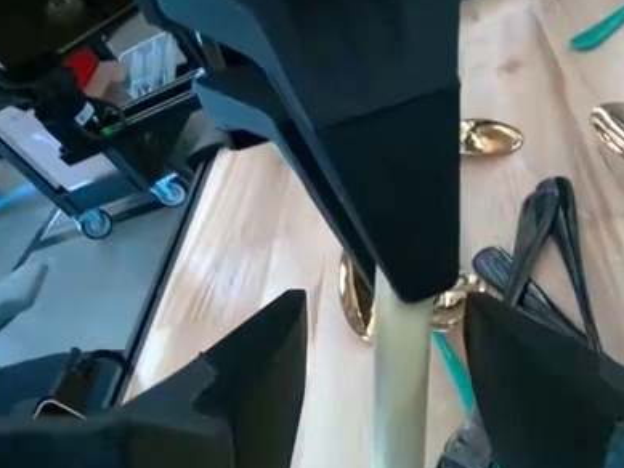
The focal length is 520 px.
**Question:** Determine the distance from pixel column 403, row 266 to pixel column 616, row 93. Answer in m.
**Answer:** The distance is about 0.292 m.

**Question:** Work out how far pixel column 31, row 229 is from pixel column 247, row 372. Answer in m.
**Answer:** Close to 2.617 m.

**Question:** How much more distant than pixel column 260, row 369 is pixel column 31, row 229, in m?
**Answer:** It's 2.307 m deeper.

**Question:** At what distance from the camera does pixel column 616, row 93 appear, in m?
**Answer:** Maybe 0.310 m.

